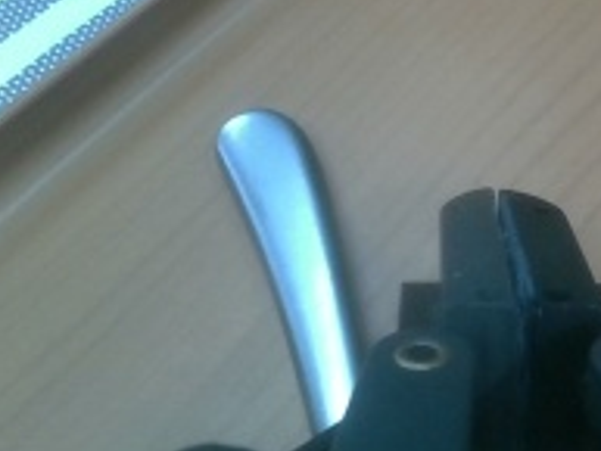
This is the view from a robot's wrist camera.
Using depth, how far is pixel x=17, y=57 from the metal utensil handle at x=291, y=253? Give it in metres. Format: JSON -> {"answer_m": 0.088}
